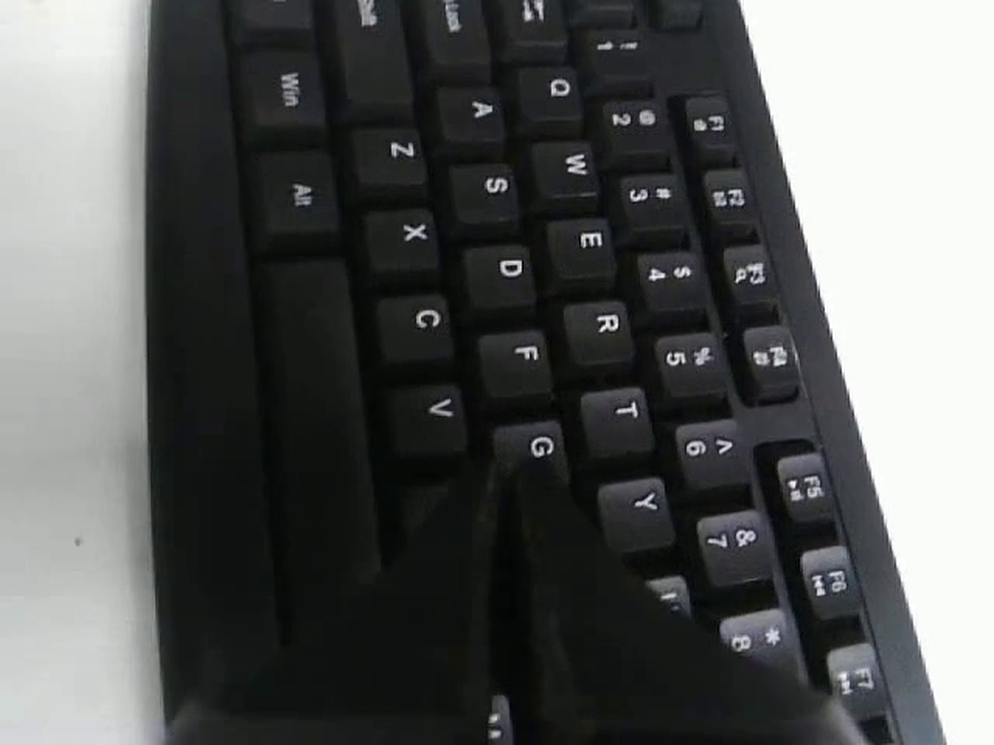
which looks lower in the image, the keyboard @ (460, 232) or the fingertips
The fingertips.
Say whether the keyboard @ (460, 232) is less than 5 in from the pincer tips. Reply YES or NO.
YES.
